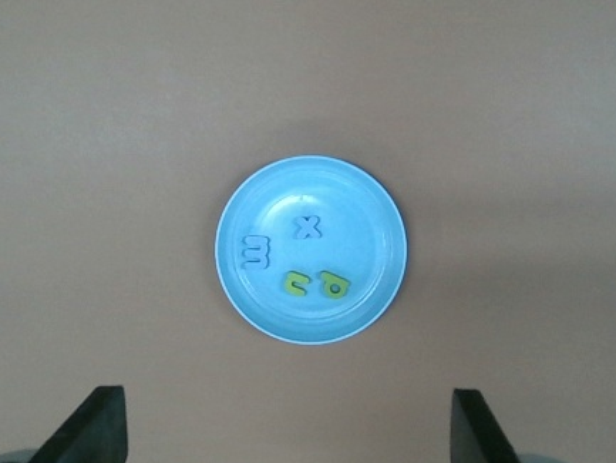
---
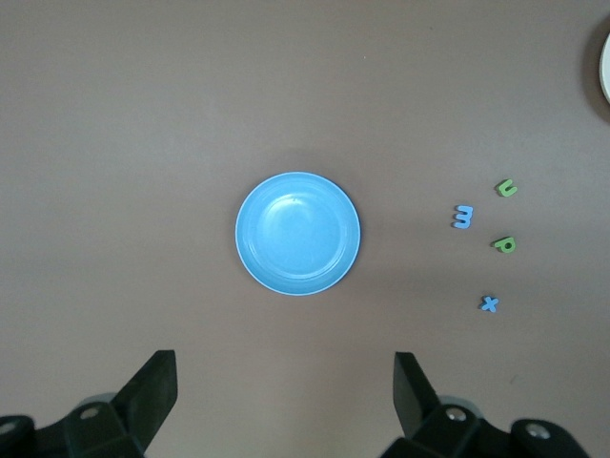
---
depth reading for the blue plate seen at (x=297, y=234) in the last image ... 61 cm
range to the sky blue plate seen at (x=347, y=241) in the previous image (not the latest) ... 60 cm
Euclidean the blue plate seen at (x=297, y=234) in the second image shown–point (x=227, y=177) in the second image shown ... 15 cm
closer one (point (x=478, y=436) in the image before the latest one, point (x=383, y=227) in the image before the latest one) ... point (x=478, y=436) in the image before the latest one
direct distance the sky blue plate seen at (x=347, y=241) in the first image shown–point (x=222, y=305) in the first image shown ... 15 cm
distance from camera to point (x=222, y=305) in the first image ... 61 cm
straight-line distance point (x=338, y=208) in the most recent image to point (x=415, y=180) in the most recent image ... 13 cm
